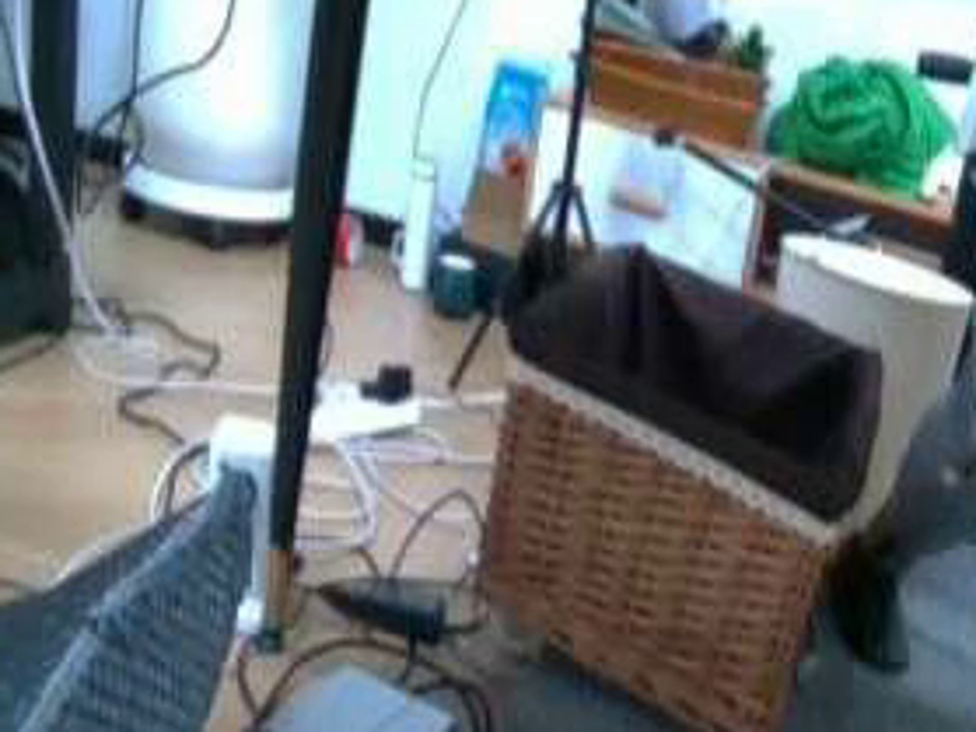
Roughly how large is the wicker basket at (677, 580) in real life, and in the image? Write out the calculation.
Physical size ≈ 29.2 cm
Endpoints: (493, 481), (801, 647)
Apparent size = √((801 − 493)² + (647 − 481)²) = 350 px
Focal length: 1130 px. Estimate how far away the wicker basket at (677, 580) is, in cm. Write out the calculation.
Depth = focal length × physical size ÷ apparent size = 1130 × 29.2 ÷ 350 = 94.3 cm
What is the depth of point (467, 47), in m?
2.641
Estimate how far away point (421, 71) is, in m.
2.673
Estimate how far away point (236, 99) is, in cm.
236.0
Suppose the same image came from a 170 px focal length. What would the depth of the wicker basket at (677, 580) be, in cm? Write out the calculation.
Depth = focal length × physical size ÷ apparent size = 170 × 29.2 ÷ 350 = 14.2 cm
